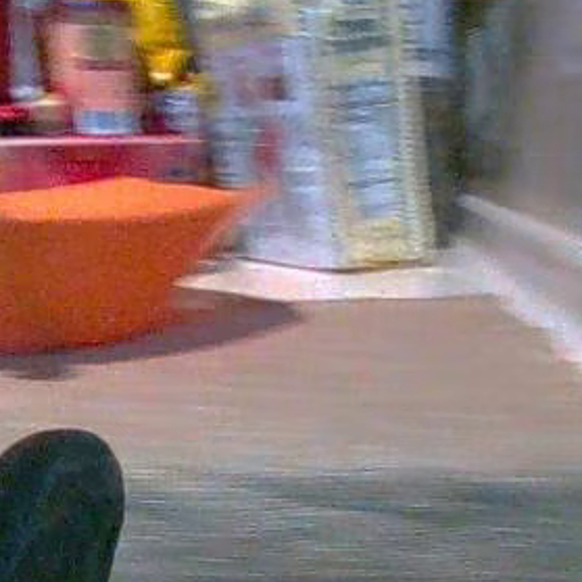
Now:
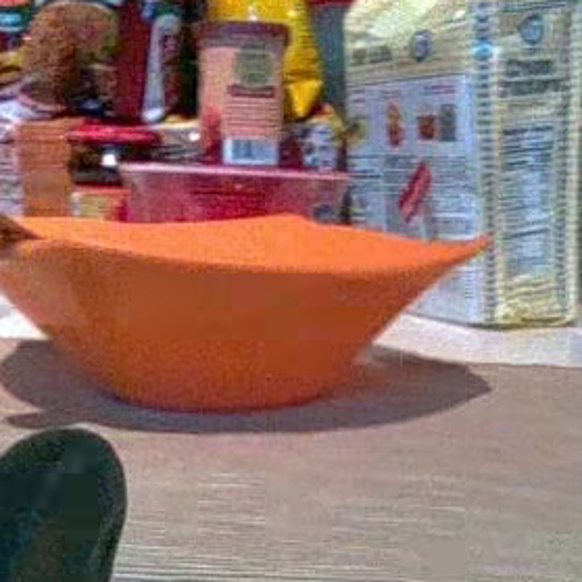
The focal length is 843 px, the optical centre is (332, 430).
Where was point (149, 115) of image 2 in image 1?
[18, 93]
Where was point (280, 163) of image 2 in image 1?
[136, 131]
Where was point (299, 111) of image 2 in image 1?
[159, 80]
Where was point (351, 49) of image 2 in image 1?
[198, 18]
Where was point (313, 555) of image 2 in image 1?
hidden
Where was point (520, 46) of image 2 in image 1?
[339, 8]
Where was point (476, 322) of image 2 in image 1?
[328, 267]
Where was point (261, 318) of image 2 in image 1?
[42, 263]
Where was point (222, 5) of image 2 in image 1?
out of view
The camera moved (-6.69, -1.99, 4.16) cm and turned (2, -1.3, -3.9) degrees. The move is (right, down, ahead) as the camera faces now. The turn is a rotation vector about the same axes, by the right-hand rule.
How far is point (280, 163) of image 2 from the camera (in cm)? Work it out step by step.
Same point in image 1: (136, 131)
Lens distortion: small
Corrected for the turn = (136, 131) rotated by (-2, 1.3, 3.9) degrees = (178, 153)
Shift in x = 178 − 280 = -102 px
Pixels from centre = 178 − 332 = -154 px
Depth = (focal length × move right − pixels from centre × move ahead) ÷ shift = (843 × (-6.69) − (-154) × 4.16) ÷ (-102) = (-5639.67 − (-640.64)) ÷ (-102) = -4999.03 ÷ (-102) = 49.0 cm
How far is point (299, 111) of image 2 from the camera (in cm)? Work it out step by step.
Same point in image 1: (159, 80)
Lens distortion: small
Corrected for the turn = (159, 80) rotated by (-2, 1.3, 3.9) degrees = (204, 105)
Shift in x = 204 − 299 = -95 px
Pixels from centre = 204 − 332 = -128 px
Depth = (focal length × move right − pixels from centre × move ahead) ÷ shift = (843 × (-6.69) − (-128) × 4.16) ÷ (-95) = (-5639.67 − (-532.48)) ÷ (-95) = -5107.19 ÷ (-95) = 53.8 cm
